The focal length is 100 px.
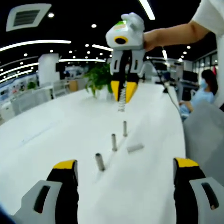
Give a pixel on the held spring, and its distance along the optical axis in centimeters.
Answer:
(121, 104), 22.3 centimeters

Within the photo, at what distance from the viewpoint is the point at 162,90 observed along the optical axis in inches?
42.77

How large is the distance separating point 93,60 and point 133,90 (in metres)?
6.458

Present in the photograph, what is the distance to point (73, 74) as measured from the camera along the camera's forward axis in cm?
540.2

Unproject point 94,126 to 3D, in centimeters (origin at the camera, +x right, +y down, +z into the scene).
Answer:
(-7.6, 6.1, 42.2)

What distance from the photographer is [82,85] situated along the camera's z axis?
4265 mm

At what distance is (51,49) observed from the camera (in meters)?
3.756

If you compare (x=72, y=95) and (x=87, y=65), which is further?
(x=87, y=65)

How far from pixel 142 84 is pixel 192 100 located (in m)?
0.895

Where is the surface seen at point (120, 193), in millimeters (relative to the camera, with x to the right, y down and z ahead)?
(12, 170, 153)

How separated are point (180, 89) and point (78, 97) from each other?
266.6cm

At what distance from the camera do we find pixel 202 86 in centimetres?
74.1

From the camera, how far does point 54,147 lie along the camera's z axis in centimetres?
29.3

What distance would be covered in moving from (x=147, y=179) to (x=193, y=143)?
219mm

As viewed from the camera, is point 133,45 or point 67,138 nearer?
point 133,45

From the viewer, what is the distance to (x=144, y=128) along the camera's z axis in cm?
38.3

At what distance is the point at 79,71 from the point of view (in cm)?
556.1

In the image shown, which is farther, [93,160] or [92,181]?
[93,160]
